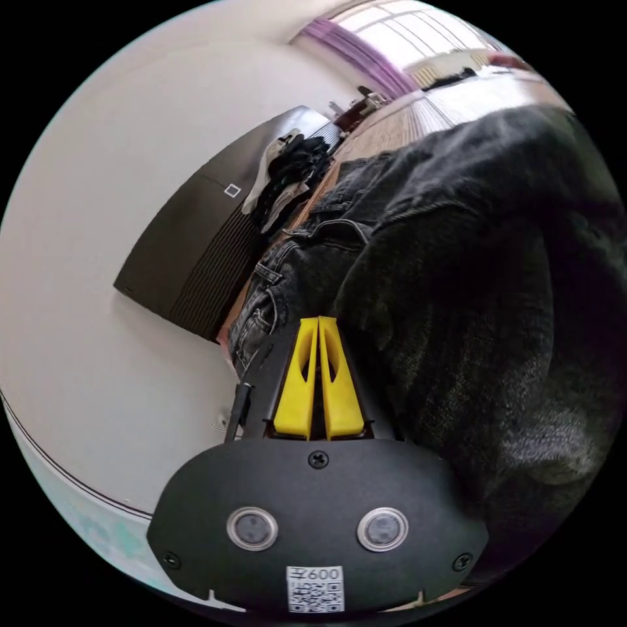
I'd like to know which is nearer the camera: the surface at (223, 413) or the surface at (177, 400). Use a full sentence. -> Between the surface at (177, 400) and the surface at (223, 413), the nearer to the camera turns out to be the surface at (177, 400).
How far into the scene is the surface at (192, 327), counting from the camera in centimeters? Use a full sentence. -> The depth of the surface at (192, 327) is 77.4 cm.
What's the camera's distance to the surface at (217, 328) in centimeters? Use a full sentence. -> The image puts the surface at (217, 328) at a depth of 84.2 cm.
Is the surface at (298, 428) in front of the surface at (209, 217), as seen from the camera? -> yes
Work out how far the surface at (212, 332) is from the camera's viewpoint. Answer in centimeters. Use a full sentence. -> The depth of the surface at (212, 332) is 83.1 cm.
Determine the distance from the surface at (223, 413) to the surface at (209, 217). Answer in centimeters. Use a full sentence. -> The surface at (223, 413) and the surface at (209, 217) sit about 109.5 cm from each other.
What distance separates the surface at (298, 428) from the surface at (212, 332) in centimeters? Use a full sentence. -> The straight-line distance between the surface at (298, 428) and the surface at (212, 332) is 91.9 cm.
